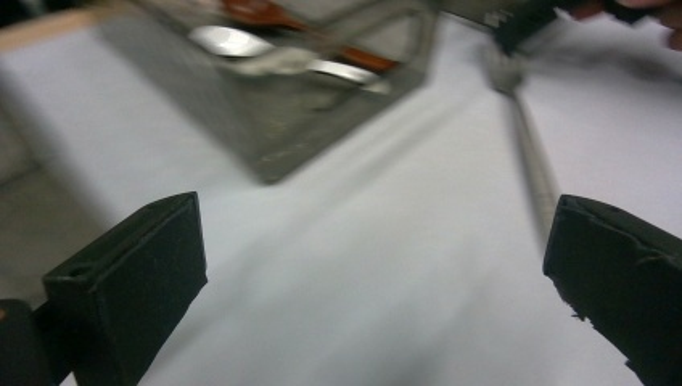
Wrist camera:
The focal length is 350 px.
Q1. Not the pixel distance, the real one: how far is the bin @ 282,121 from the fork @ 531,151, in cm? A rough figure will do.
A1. 15

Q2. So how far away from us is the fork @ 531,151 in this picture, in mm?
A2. 207

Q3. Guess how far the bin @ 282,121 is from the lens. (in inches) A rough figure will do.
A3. 7

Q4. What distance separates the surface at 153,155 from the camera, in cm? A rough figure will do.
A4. 21

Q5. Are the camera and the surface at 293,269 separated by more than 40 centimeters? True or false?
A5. false

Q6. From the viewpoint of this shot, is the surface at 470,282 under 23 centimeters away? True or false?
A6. true

